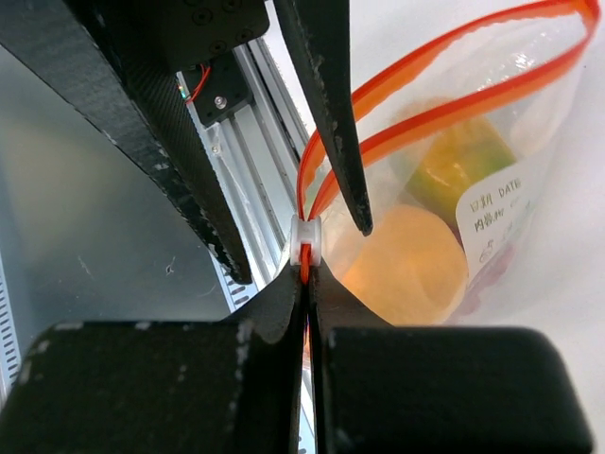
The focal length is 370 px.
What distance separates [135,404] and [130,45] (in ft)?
0.351

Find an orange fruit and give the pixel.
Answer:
[406,266]

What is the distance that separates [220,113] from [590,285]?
398 millimetres

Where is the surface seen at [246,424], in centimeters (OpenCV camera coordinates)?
(-0.7, 2.1, 4.0)

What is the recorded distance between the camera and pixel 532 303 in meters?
0.302

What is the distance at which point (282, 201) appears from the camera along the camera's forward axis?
1.312 feet

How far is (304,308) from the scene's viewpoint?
106 mm

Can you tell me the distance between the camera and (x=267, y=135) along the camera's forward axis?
418mm

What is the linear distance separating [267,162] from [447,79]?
0.660 ft

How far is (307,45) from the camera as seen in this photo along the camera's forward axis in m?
0.091

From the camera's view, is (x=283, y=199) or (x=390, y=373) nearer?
(x=390, y=373)

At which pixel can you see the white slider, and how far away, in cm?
[304,241], 13.1 cm

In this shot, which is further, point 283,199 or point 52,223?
point 52,223

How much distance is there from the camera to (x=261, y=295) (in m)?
0.102

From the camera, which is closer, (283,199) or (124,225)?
(283,199)

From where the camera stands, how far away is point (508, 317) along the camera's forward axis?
307 mm

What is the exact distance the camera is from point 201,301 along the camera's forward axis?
418 mm

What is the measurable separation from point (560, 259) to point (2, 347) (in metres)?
0.698

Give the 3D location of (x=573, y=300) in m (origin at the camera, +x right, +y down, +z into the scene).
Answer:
(0.213, 0.057, 0.292)
